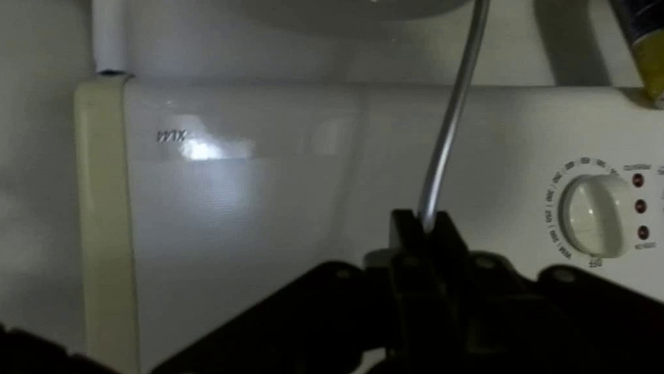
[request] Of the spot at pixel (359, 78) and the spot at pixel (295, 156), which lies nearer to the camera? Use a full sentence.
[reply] The nearer to the camera, of the spot at pixel (359, 78) and the spot at pixel (295, 156), is the spot at pixel (295, 156).
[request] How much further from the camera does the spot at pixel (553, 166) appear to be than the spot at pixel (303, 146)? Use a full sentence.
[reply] The depth of the spot at pixel (553, 166) exceeds that of the spot at pixel (303, 146) by 4.3 centimetres.
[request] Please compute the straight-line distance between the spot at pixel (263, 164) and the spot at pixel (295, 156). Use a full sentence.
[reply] The distance of the spot at pixel (263, 164) from the spot at pixel (295, 156) is about 1.8 centimetres.
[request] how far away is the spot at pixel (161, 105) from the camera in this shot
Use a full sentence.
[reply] Along the camera's viewing axis, the spot at pixel (161, 105) is 24.4 centimetres out.
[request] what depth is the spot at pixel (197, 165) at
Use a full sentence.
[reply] From where the picture was taken, the spot at pixel (197, 165) is about 24.5 centimetres away.
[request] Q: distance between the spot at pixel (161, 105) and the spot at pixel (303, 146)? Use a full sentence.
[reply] Going straight from the spot at pixel (161, 105) to the spot at pixel (303, 146) covers 7.5 centimetres.
